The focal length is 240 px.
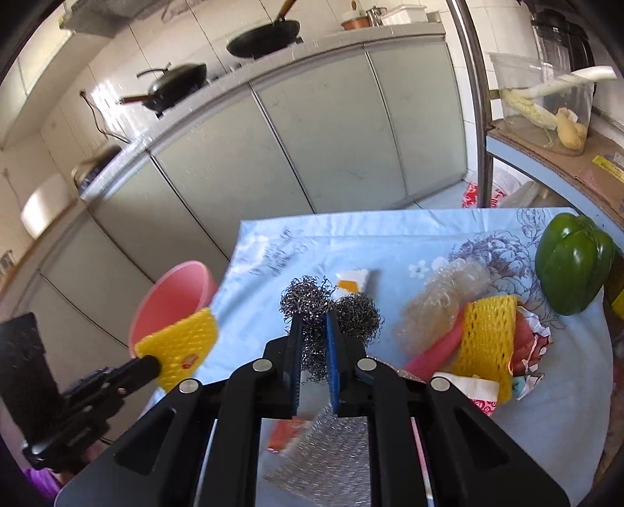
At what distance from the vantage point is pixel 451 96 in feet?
2.28

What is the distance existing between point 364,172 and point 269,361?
87.5cm

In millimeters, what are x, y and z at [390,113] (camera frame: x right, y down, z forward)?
(279, -515, 719)

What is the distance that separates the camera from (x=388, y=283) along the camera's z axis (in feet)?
0.81

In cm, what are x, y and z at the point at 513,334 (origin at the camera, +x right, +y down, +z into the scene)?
(13.4, 5.2, 11.3)

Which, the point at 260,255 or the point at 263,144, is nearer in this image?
the point at 260,255

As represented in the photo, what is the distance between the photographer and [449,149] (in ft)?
2.80

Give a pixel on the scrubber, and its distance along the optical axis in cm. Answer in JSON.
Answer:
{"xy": [312, 308], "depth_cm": 12.9}

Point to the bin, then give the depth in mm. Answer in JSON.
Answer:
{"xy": [171, 296], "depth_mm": 453}

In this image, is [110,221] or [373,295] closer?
[373,295]

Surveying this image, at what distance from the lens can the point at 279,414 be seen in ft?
0.21

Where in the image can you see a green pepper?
(571, 269)

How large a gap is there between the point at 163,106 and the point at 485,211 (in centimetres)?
108.1

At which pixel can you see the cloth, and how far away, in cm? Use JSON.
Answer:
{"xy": [390, 250], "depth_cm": 27.2}

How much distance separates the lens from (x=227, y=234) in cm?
87.6

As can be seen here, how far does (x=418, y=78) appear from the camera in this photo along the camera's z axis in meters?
0.64

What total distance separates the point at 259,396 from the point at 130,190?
908 mm

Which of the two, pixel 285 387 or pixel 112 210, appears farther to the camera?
pixel 112 210

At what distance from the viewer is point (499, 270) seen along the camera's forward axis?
7.76 inches

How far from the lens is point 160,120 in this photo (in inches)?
21.32

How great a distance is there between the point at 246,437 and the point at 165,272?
3.471ft
